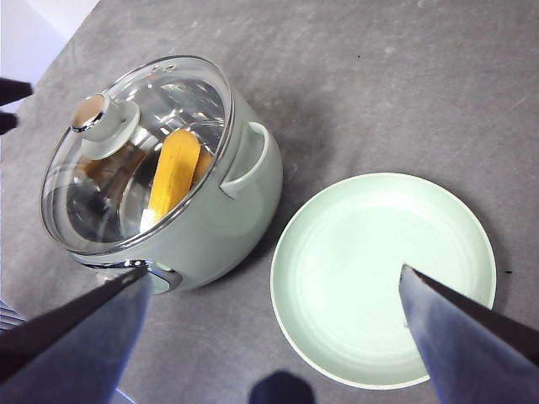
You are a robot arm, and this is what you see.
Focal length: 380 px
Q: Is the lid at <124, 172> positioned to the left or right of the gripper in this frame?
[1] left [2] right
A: 1
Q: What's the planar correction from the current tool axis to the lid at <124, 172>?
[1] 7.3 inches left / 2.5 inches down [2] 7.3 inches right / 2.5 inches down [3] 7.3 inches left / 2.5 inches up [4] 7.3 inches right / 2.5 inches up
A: 1
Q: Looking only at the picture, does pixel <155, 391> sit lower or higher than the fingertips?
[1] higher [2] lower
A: 2
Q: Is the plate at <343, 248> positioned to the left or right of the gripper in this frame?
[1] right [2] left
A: 1
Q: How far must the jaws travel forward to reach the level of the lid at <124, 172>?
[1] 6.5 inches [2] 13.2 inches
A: 2
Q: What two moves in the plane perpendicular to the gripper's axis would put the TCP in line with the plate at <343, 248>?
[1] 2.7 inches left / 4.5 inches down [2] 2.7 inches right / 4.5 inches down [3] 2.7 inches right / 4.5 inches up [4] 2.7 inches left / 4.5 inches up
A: 2
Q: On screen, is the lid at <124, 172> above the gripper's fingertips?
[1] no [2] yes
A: 2
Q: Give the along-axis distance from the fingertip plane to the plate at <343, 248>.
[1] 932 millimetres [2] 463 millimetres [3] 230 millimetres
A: 3
